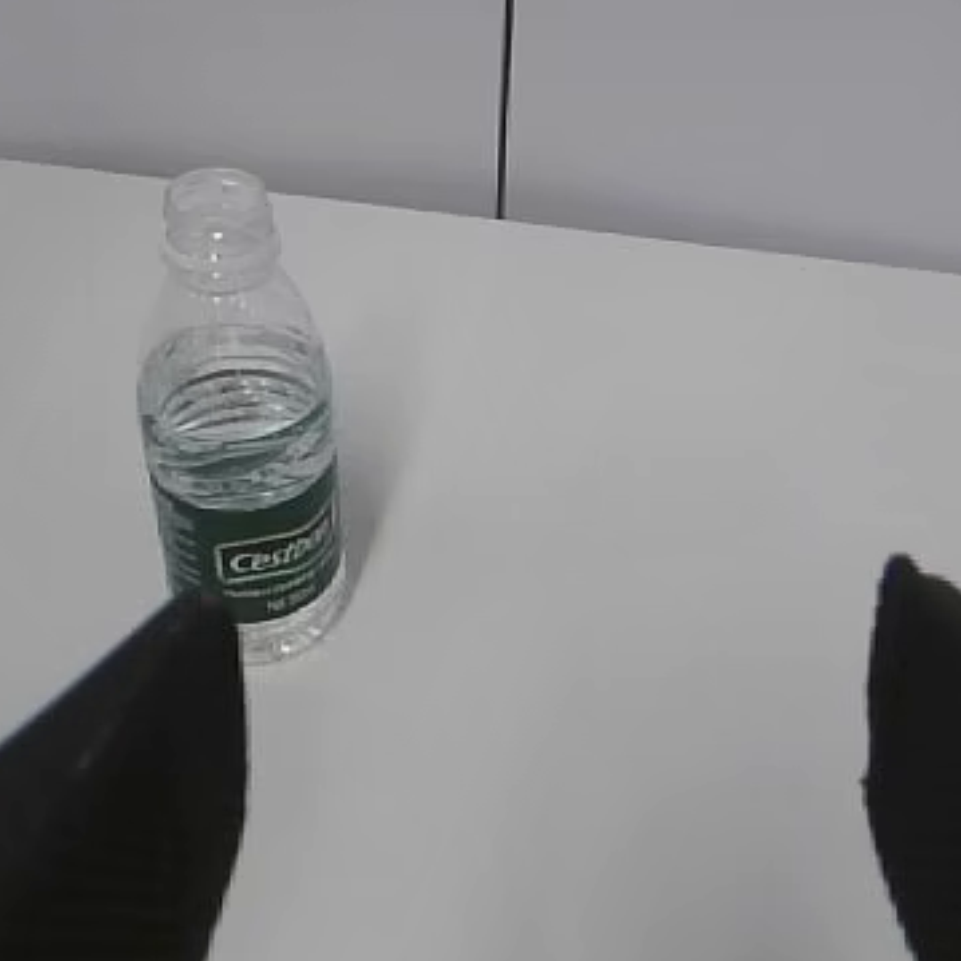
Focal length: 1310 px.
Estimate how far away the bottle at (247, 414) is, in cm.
39.4
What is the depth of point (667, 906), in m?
0.405
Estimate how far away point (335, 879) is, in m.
0.405
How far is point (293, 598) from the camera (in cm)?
44.3
